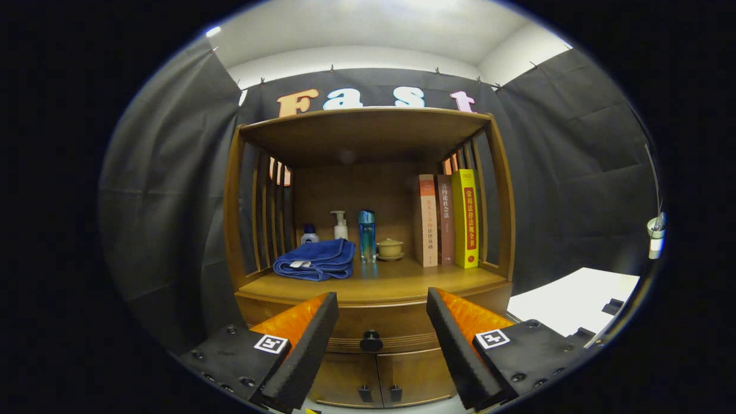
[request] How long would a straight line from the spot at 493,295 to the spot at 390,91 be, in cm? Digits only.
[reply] 131.7
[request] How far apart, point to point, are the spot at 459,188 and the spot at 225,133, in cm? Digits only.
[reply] 133.2
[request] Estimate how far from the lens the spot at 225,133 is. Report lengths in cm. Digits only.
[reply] 91.7
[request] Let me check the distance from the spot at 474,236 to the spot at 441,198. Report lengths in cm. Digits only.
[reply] 14.5
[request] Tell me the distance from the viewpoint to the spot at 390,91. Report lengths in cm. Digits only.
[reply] 105.7
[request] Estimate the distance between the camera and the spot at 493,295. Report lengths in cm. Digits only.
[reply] 27.6
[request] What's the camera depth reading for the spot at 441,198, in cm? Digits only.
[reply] 49.6
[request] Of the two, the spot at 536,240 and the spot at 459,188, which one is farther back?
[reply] spot at 536,240
